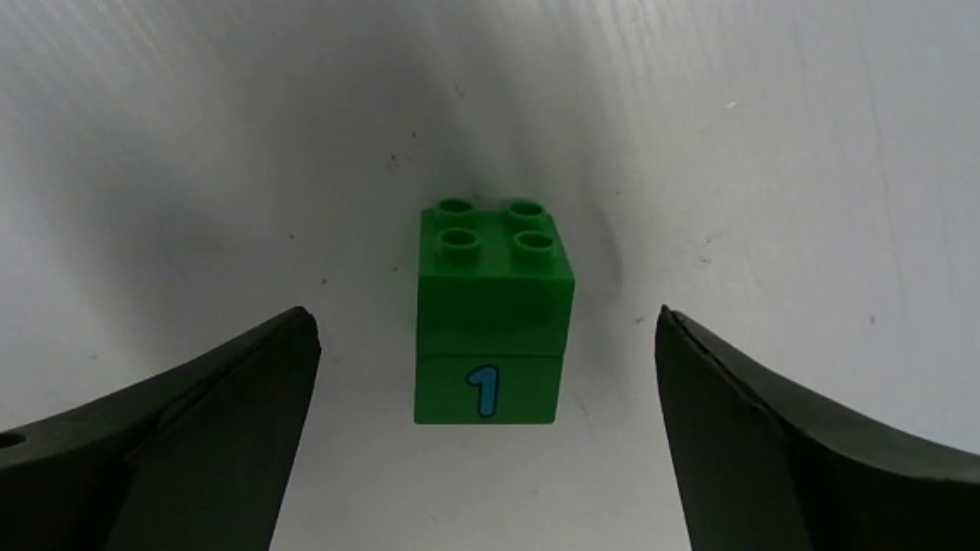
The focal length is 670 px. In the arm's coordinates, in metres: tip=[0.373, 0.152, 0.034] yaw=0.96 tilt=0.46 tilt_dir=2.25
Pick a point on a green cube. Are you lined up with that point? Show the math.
Green cube: at (488, 314)
Going straight down, the gripper lands at: (485, 322)
Error right in the picture ≈ 0.000 m
Error up in the picture ≈ 0.009 m
Picture right, in the arm's axes = (cos(yaw), sin(yaw)) = (cos(0.96), sin(0.96)) = (0.574, 0.819)
Picture up, in the arm's axes = (-sin(yaw), cos(yaw)) = (-0.819, 0.574)
Move = error right × picture right + error up × picture up = 0.000 × (0.574, 0.819) + 0.009 × (-0.819, 0.574) = (-0.007, 0.005) m
Target = tip + move = (0.373, 0.152) + (-0.007, 0.005) = (0.366, 0.157) m
Length of the move = √((-0.007)² + 0.005²) = 0.009 m
Lined up (within 0.02 m)? 0.009 < 0.02, so yes
